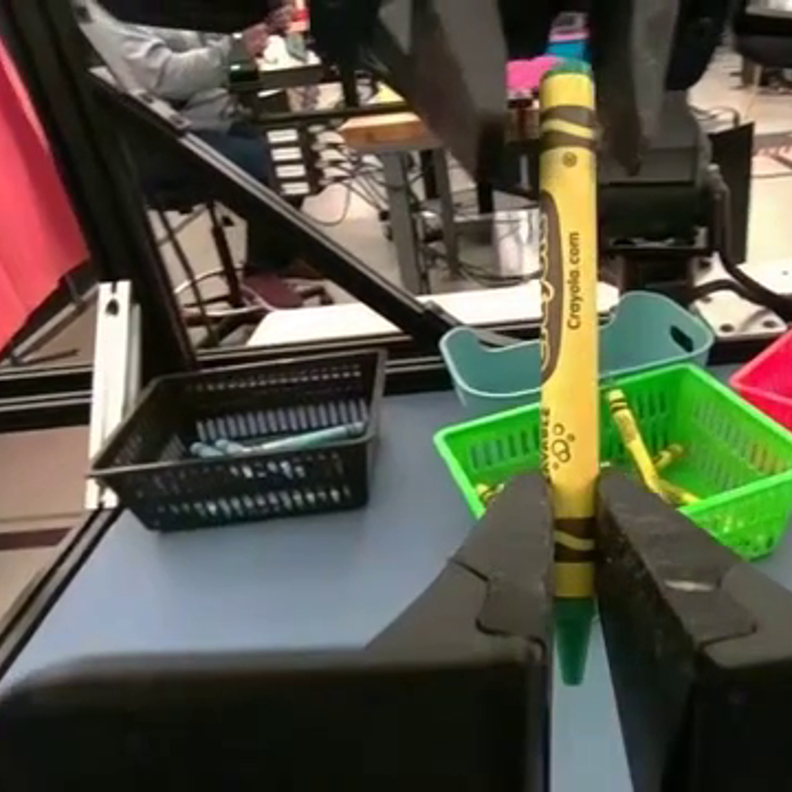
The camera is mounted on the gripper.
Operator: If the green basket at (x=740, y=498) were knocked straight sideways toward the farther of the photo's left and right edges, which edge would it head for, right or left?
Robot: left
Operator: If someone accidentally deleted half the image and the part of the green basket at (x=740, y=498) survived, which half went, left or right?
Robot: left
